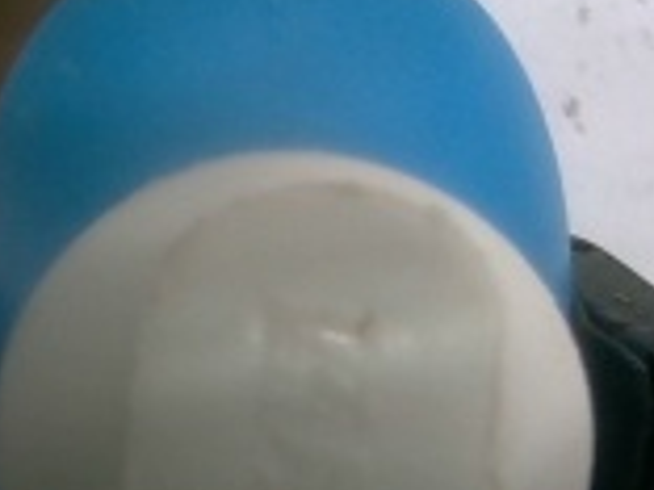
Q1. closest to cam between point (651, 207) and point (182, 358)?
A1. Point (182, 358)

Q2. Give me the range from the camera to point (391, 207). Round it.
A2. 3 inches

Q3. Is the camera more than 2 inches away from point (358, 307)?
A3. Yes

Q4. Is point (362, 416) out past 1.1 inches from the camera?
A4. Yes

